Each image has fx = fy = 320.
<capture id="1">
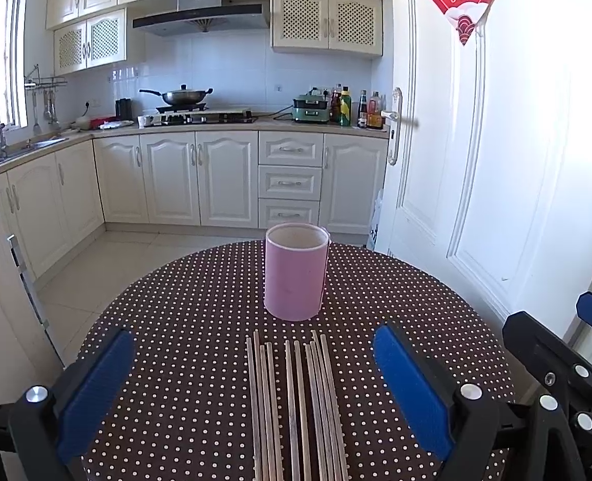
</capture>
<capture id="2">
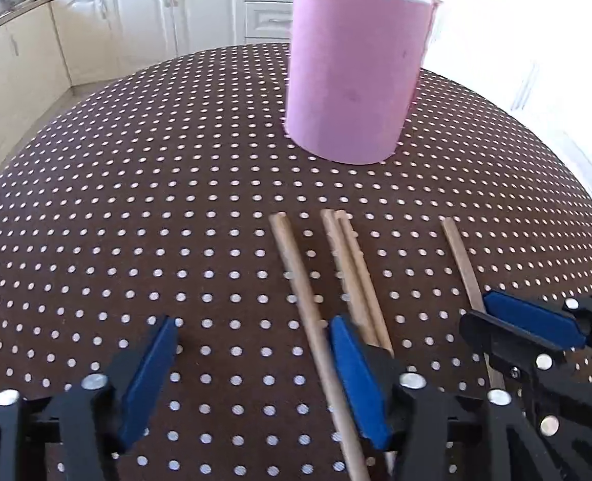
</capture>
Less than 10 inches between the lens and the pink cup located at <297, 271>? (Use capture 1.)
no
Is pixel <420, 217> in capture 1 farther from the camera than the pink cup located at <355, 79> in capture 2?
yes
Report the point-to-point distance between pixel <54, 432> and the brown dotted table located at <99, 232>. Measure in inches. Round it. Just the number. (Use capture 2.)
5
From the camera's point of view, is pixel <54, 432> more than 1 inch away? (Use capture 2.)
yes
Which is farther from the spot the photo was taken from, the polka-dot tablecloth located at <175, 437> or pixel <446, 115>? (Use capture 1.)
pixel <446, 115>
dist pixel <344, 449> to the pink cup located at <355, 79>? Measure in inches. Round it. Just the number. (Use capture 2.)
7
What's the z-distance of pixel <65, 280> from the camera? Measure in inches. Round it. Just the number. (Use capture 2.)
5
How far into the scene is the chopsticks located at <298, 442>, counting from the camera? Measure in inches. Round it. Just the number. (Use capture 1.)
9
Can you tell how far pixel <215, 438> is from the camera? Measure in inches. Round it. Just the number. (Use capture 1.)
9
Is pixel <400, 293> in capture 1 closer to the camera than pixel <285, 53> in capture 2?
no
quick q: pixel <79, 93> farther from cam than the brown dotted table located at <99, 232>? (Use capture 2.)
yes
